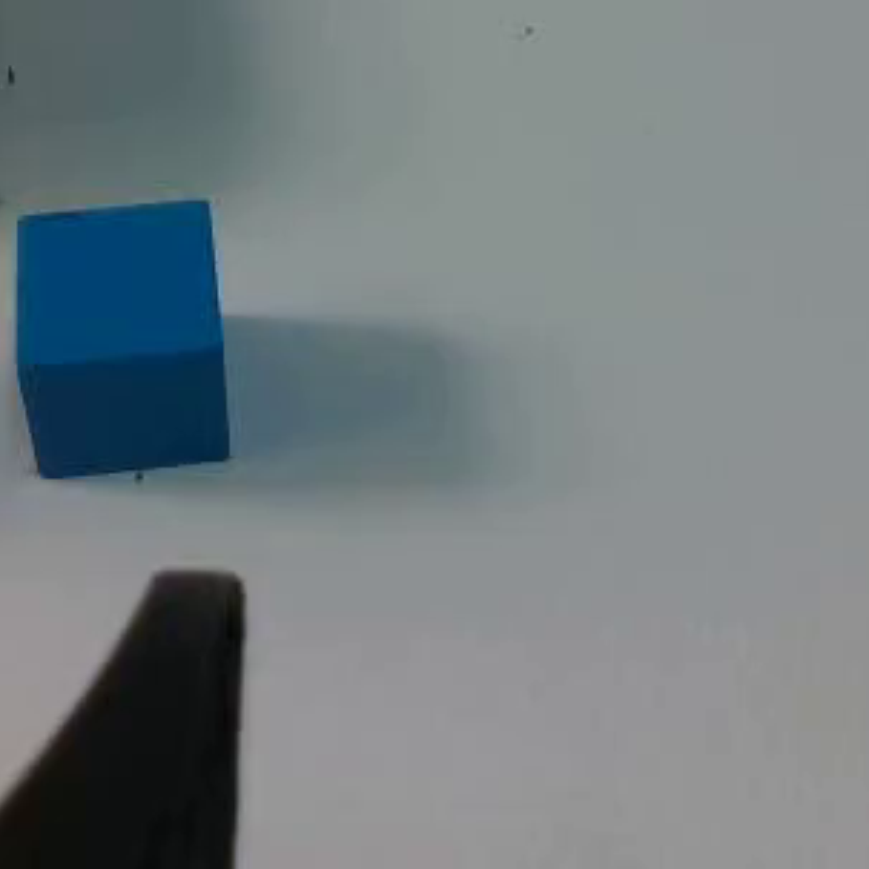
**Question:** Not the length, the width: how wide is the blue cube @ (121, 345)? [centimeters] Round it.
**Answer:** 5

